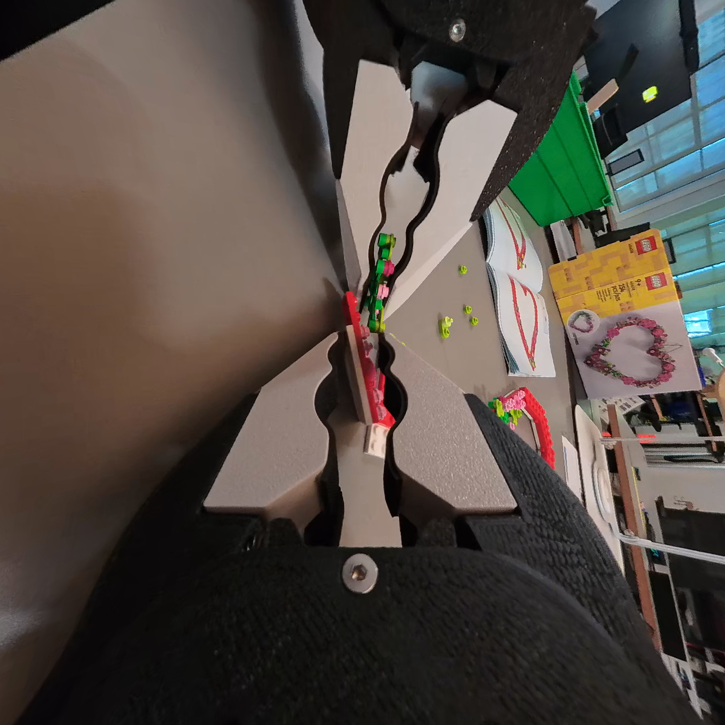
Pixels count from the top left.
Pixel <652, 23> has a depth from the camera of 355.5 centimeters.
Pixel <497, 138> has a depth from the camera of 12.2 centimeters.
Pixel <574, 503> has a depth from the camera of 6.5 centimeters.
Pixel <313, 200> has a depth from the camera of 16.8 centimeters.
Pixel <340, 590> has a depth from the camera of 4.8 centimeters.
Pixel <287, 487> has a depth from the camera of 6.8 centimeters.
